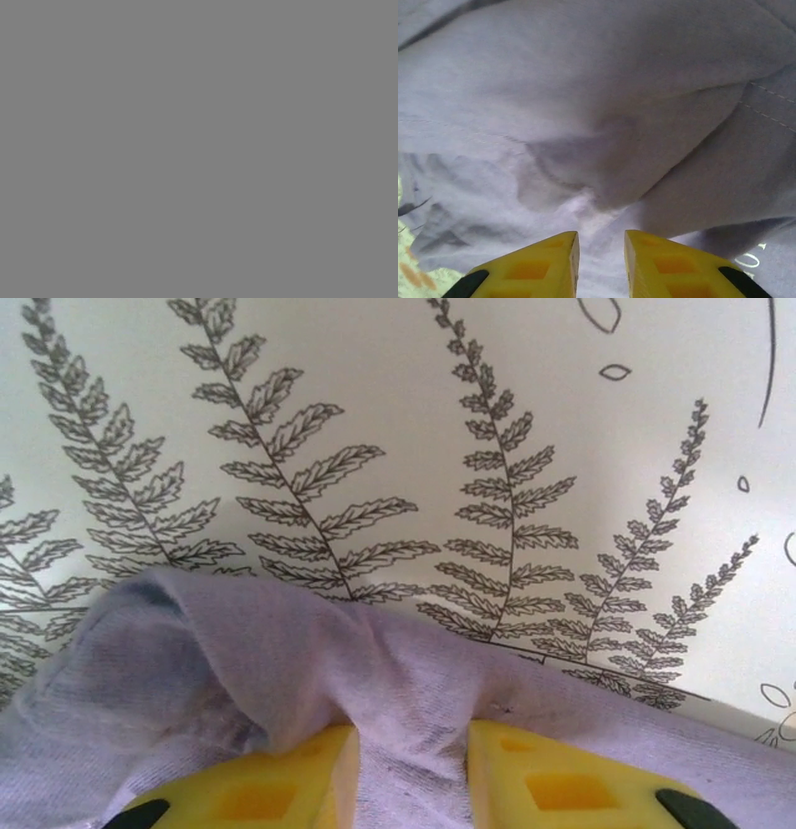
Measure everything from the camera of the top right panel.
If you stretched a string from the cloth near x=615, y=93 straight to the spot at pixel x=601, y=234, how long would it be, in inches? 2.9 in
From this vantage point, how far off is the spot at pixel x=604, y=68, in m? 0.090 m
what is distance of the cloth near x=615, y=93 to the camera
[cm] 9.4 cm
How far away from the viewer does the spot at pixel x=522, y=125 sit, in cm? 12.2 cm
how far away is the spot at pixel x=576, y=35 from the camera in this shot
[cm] 8.5 cm
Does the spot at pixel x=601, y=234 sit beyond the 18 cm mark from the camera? no
